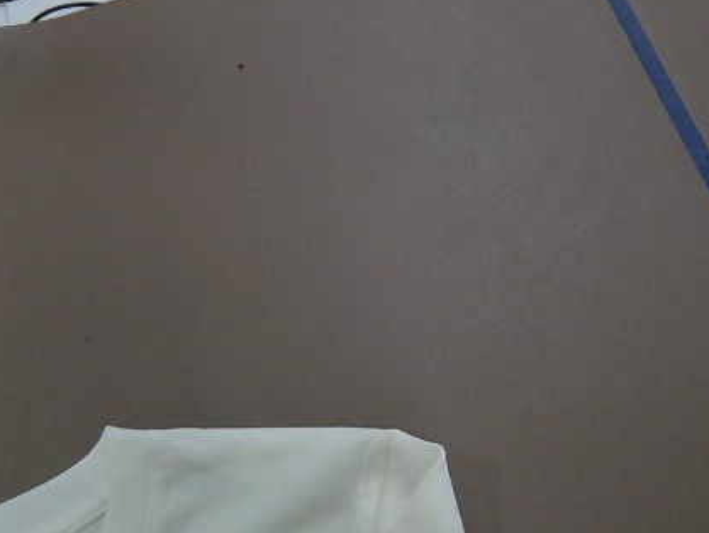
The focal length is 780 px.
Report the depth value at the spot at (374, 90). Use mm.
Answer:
439
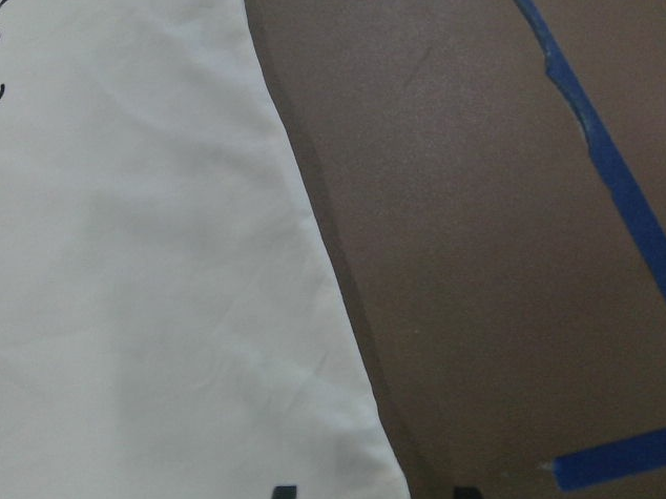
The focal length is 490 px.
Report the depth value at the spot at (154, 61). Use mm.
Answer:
253
